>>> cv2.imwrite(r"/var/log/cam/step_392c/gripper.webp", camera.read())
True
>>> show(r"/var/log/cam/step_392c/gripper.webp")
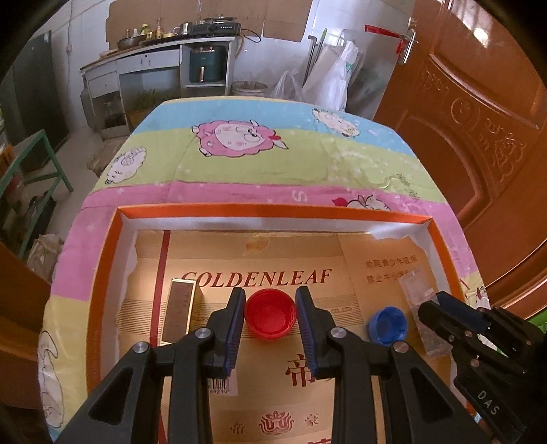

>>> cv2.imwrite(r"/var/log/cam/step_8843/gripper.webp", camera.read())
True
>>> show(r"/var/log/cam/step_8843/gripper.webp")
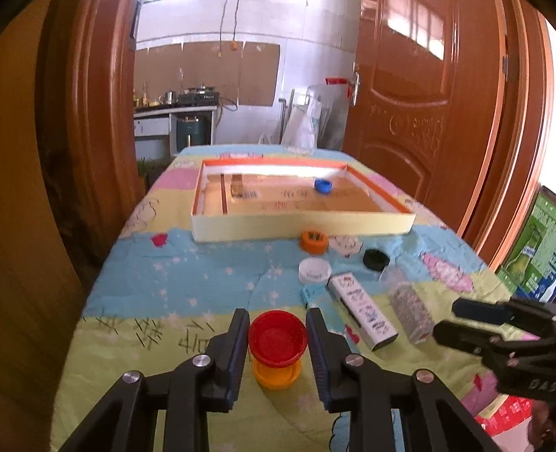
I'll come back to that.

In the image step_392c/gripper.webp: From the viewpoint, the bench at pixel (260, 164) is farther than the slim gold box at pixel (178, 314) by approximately 119 mm.
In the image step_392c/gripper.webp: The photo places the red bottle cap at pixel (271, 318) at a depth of 122 mm.
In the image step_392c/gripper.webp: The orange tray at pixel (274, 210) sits 156 mm from the camera.
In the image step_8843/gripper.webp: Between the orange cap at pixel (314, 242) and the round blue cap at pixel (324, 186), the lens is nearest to the orange cap.
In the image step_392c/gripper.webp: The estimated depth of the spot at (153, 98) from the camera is 1213 mm.
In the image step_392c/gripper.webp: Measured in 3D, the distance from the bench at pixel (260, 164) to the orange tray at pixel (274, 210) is 99 mm.
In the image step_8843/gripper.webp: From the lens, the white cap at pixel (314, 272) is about 213 mm away.
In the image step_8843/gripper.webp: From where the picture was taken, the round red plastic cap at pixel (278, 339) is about 108 mm away.
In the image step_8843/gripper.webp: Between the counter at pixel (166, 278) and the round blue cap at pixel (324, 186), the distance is 284 mm.
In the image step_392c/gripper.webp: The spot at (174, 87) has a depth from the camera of 1242 mm.
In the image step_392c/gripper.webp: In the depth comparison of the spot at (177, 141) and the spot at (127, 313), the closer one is the spot at (127, 313).
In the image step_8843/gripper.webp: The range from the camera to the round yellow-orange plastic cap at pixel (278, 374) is 122 mm.
